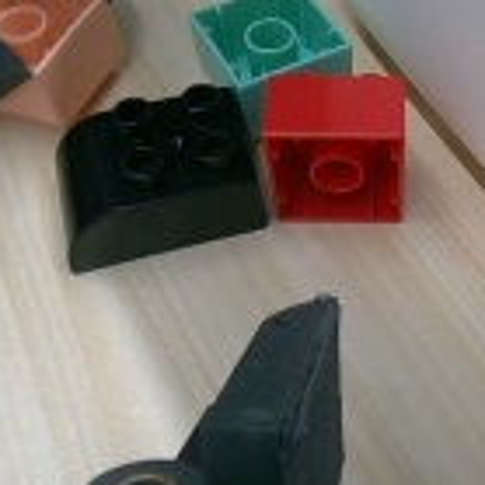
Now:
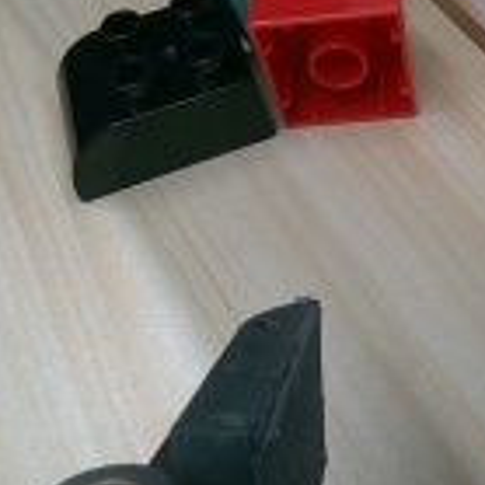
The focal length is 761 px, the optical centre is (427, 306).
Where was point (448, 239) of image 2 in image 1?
[425, 343]
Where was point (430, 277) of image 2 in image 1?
[408, 379]
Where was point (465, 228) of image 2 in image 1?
[442, 335]
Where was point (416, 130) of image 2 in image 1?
[400, 236]
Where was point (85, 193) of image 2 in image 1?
[77, 266]
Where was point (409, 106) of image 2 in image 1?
[396, 213]
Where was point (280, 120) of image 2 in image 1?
[274, 213]
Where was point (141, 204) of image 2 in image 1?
[132, 280]
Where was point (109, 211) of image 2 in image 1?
[100, 285]
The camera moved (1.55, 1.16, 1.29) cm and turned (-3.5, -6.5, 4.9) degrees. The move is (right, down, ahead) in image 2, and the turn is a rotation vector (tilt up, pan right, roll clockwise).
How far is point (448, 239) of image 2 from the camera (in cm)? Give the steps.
Match in image 1: (425, 343)
Lens distortion: small
With the camera's turn undone = (425, 343) rotated by (3.5, 6.5, -4.9) degrees = (513, 293)
Shift in x = 513 − 448 = 65 px
Pixels from centre = 513 − 427 = 86 px
Depth = (focal length × move right − pixels from centre × move ahead) ÷ shift = (761 × 1.55 − 86 × 1.29) ÷ 65 = (1179.55 − 110.94) ÷ 65 = 1068.61 ÷ 65 = 16.4 cm
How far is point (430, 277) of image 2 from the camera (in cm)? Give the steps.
Match in image 1: (408, 379)
Lens distortion: small
With the camera's turn undone = (408, 379) rotated by (3.5, 6.5, -4.9) degrees = (499, 330)
Shift in x = 499 − 430 = 69 px
Pixels from centre = 499 − 427 = 72 px
Depth = (focal length × move right − pixels from centre × move ahead) ÷ shift = (761 × 1.55 − 72 × 1.29) ÷ 69 = (1179.55 − 92.88) ÷ 69 = 1086.67 ÷ 69 = 15.7 cm
